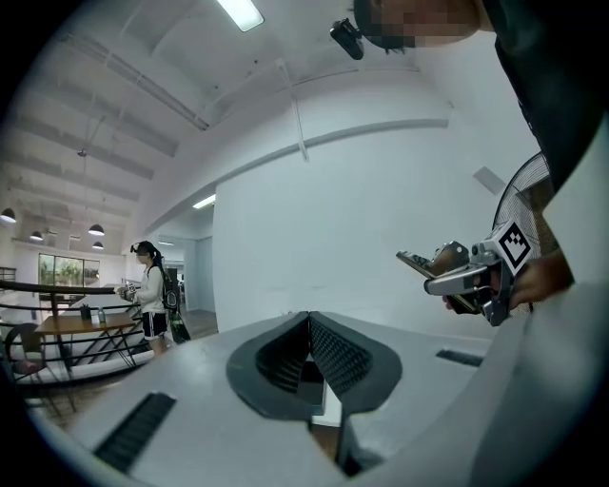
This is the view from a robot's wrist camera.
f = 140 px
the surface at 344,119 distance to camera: 0.947 meters
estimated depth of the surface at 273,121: 1.234 meters
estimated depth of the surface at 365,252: 0.830 meters
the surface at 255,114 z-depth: 1.371 meters
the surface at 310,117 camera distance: 1.071 meters
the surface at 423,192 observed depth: 0.749 meters
